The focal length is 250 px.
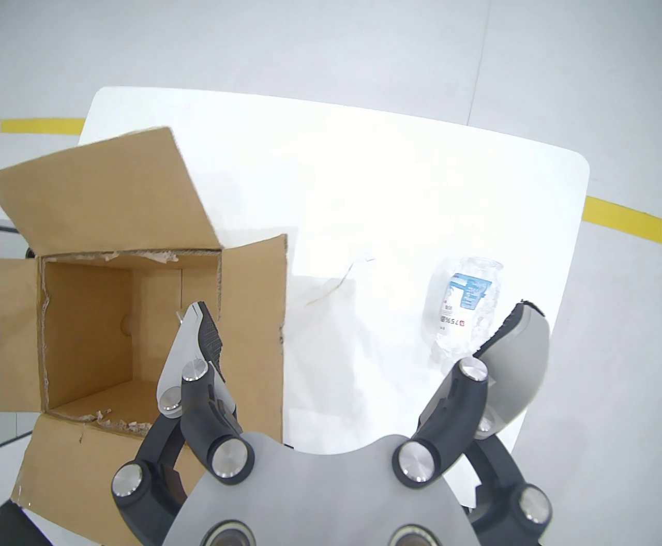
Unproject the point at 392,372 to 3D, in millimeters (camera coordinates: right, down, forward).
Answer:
(106, 158, 404)

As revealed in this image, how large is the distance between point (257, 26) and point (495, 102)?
1195 millimetres

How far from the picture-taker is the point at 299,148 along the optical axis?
43.9 centimetres

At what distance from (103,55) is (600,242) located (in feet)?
8.772

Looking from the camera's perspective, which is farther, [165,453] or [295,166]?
[295,166]

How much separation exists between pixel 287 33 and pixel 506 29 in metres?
1.005

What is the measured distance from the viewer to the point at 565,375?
0.845m

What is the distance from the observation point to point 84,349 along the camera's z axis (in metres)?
0.387

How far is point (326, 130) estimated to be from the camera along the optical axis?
43.1cm

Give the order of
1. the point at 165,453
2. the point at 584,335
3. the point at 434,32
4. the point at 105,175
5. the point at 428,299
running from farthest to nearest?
the point at 434,32 > the point at 584,335 > the point at 428,299 > the point at 105,175 > the point at 165,453

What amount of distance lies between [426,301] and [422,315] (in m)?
0.024

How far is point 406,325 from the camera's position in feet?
1.317

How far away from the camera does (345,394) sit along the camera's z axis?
41.6cm

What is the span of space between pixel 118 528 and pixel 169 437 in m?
0.328

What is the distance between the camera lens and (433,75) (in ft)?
3.352

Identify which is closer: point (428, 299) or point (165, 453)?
point (165, 453)

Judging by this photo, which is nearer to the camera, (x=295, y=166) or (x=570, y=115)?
(x=295, y=166)

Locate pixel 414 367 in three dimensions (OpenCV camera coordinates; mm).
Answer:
(139, 149, 398)

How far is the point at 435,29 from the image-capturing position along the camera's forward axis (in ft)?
3.344

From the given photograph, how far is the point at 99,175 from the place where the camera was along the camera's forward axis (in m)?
0.242

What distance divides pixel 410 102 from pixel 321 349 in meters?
1.136

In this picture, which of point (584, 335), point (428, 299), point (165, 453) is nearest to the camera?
point (165, 453)

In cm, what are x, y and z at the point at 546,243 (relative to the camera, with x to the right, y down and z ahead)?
(33.6, -5.0, 36.6)
